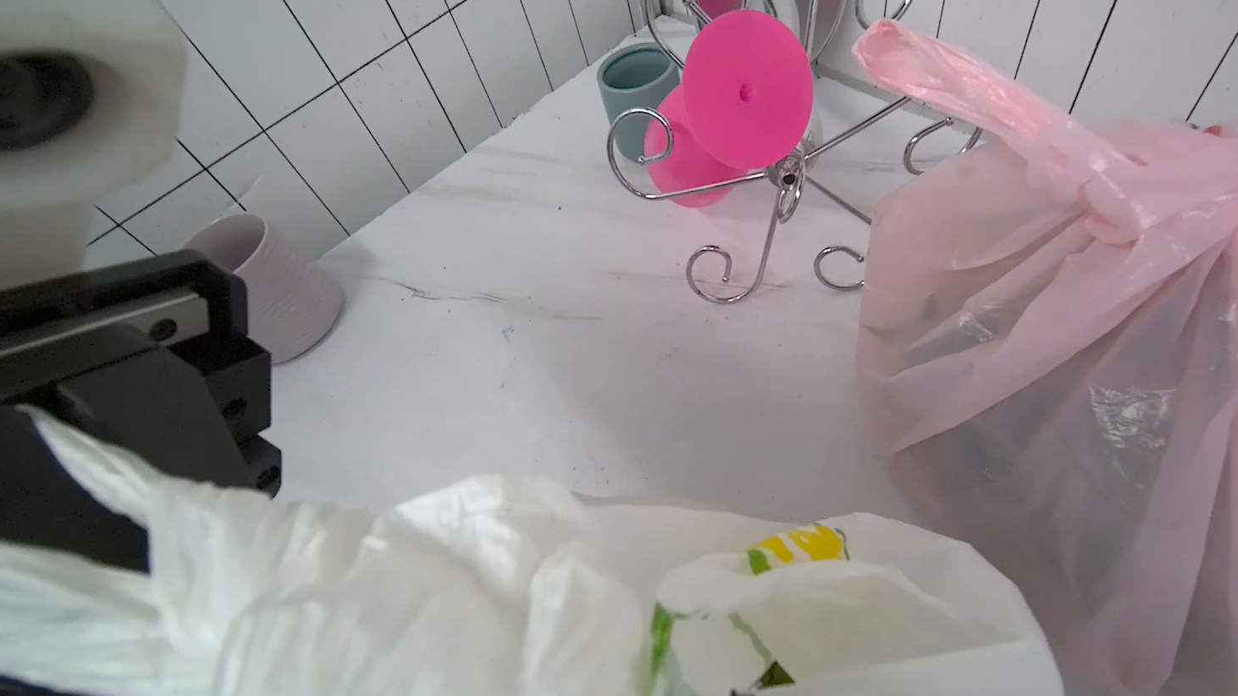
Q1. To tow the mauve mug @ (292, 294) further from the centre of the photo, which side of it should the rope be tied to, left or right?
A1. Left.

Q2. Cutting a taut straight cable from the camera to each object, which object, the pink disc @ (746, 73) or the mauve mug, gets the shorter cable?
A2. The pink disc.

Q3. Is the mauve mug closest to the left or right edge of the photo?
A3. Left.

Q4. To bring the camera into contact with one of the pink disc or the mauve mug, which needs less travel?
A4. The pink disc.

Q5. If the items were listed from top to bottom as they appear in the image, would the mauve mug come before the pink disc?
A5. No.

